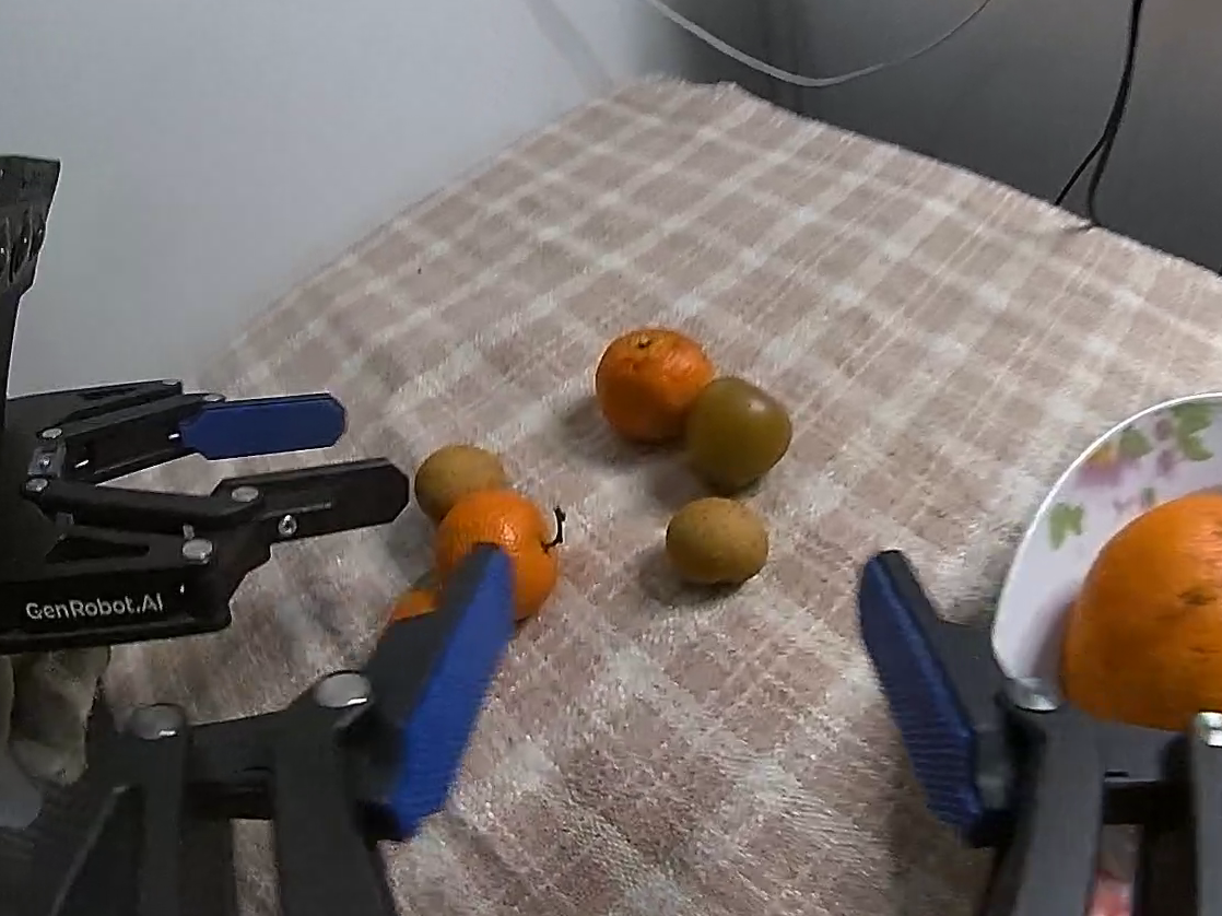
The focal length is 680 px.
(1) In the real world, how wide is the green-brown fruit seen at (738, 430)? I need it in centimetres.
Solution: 3.2 cm wide.
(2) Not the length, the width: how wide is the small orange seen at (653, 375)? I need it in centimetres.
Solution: My estimate is 3.4 cm.
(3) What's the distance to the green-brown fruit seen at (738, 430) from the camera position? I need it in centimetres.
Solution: 19.7 cm, roughly.
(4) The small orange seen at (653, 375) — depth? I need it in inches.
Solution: It's 8.4 in away.
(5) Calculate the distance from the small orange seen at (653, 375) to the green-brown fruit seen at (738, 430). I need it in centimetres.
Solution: I'd say 3.4 cm.
